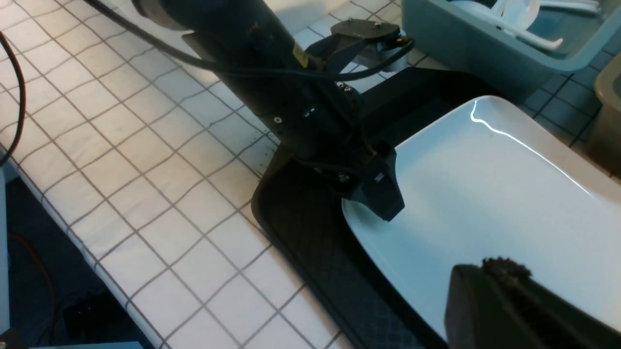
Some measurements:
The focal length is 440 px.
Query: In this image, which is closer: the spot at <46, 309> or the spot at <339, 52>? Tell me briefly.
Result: Looks like the spot at <339, 52>.
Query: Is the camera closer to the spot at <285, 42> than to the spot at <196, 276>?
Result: yes
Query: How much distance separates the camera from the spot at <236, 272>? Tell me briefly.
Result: Depth: 38 cm.
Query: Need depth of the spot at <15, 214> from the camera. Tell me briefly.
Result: Roughly 130 cm from the viewpoint.
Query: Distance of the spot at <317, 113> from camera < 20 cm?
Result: no
